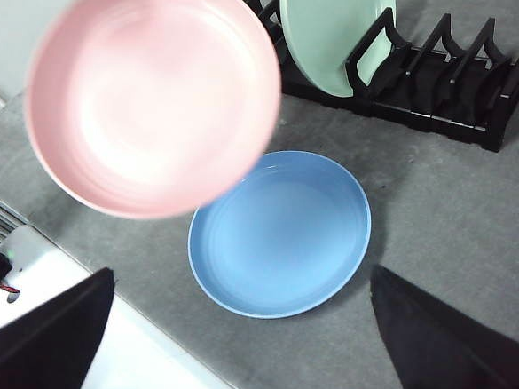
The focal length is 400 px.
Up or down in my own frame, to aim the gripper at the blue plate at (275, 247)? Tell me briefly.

Move the gripper down.

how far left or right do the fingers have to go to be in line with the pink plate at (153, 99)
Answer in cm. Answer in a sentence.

The lateral offset of the pink plate at (153, 99) from the gripper fingertips is 8 cm left.

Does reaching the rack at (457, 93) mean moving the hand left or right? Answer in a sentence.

In the photo, the rack at (457, 93) is found to the right of the gripper.

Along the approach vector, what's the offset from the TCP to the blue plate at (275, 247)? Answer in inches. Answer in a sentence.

Ignoring sideways offset, the blue plate at (275, 247) is ahead of the fingertips along the gripper's pointing direction by 11 in.

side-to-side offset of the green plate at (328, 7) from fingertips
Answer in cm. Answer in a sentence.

Centering the tool tip on the green plate at (328, 7) calls for a sideways translation of 10 cm right.

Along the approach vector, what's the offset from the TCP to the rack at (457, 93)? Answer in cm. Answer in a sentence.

The along-axis distance from the fingertips to the rack at (457, 93) works out to 31 cm.

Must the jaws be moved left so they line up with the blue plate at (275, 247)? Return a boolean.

false

